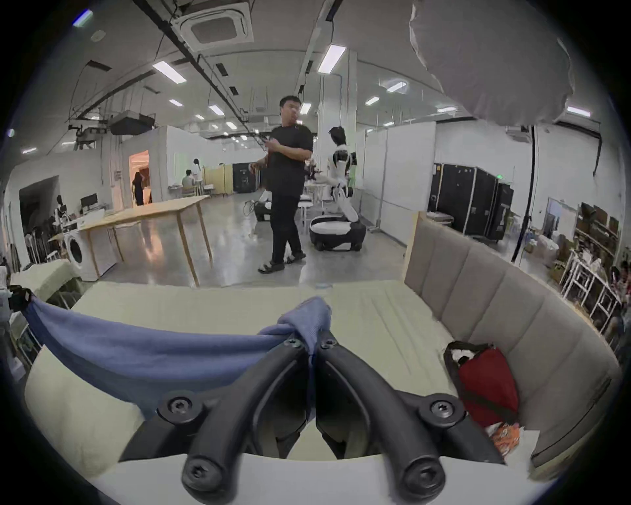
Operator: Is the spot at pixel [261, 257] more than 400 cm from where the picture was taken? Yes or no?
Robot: No.
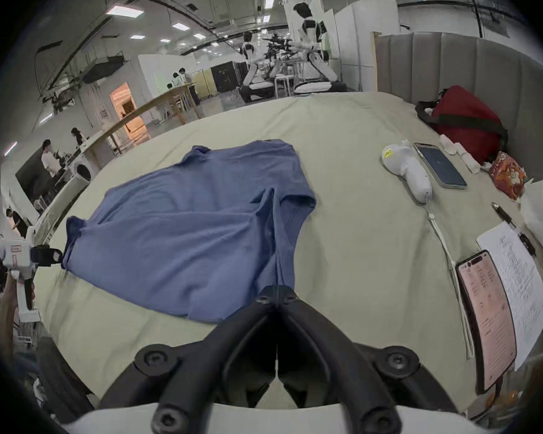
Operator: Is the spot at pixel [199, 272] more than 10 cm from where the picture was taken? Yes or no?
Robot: Yes.
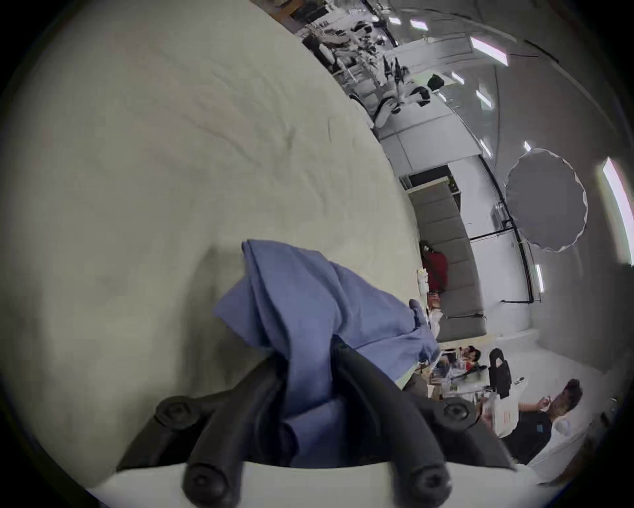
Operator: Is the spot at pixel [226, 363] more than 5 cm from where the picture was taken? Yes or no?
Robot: Yes.
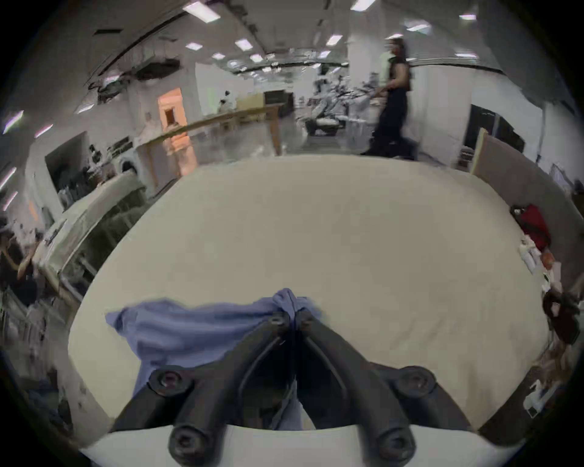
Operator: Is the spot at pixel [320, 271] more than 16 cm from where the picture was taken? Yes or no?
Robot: Yes.
